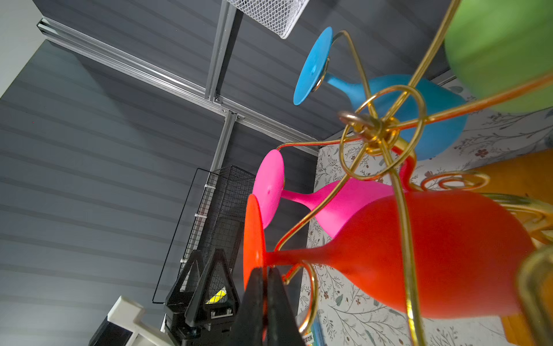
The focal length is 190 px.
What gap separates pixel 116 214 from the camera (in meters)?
0.54

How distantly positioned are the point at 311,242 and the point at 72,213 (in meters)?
0.69

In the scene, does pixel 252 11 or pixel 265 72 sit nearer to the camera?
pixel 252 11

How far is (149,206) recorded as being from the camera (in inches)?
22.62

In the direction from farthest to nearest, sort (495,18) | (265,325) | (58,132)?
(58,132), (495,18), (265,325)

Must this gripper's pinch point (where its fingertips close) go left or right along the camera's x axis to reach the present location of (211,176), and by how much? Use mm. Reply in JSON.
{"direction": "left", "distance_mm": 180}

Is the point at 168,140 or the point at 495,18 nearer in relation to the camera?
the point at 495,18

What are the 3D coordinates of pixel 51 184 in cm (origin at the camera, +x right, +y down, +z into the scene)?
(-55.3, 3.9, 49.9)

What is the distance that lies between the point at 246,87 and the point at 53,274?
0.68 metres

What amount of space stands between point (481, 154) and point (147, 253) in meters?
0.77

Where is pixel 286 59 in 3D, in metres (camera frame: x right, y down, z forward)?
(0.052, -0.262, 0.495)

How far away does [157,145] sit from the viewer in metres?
0.62

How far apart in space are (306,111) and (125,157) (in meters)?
0.58

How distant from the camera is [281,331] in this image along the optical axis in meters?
0.06

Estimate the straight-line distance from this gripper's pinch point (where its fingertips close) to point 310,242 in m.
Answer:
0.62

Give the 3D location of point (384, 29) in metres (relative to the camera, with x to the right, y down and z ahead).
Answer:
(0.235, -0.259, 0.385)

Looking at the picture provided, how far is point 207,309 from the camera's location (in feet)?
0.74

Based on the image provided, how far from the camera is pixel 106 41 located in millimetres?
578

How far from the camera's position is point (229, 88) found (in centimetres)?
64.5

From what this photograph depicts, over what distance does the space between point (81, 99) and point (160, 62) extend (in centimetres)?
24.5

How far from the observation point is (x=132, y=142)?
592 millimetres

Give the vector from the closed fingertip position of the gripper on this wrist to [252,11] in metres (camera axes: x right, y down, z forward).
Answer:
(-0.019, -0.267, 0.191)

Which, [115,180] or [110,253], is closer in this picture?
[110,253]

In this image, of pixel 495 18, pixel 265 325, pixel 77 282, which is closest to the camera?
pixel 265 325

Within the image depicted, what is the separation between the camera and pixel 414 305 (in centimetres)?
9.0

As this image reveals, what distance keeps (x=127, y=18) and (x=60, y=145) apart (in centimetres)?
36.3

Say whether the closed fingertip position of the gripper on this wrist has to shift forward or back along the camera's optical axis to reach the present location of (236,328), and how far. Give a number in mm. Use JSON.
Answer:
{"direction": "back", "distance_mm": 36}
